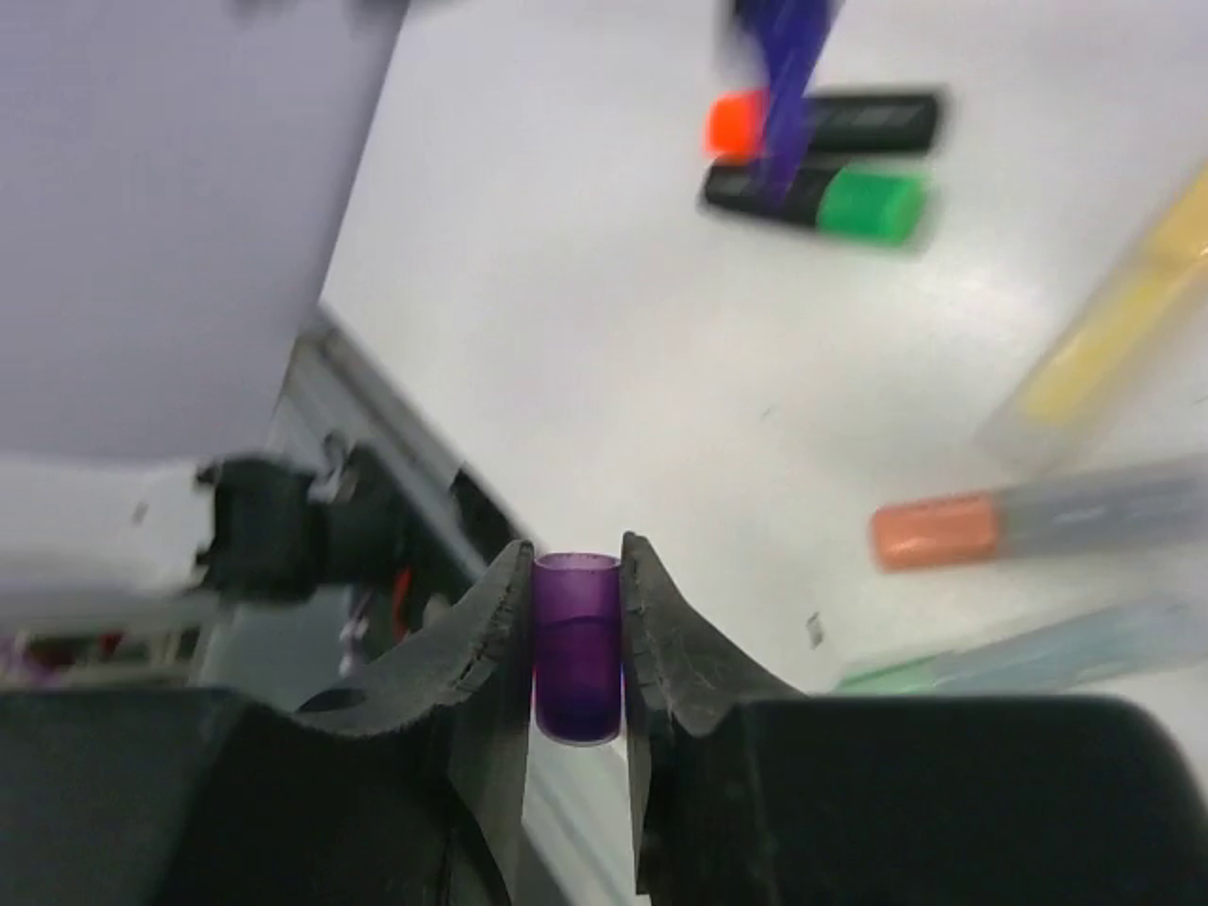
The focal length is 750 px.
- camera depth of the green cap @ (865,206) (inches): 10.8
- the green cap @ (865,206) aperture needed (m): 0.024
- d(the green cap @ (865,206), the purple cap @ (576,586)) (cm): 21.5
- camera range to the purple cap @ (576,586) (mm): 125
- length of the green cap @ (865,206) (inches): 1.5
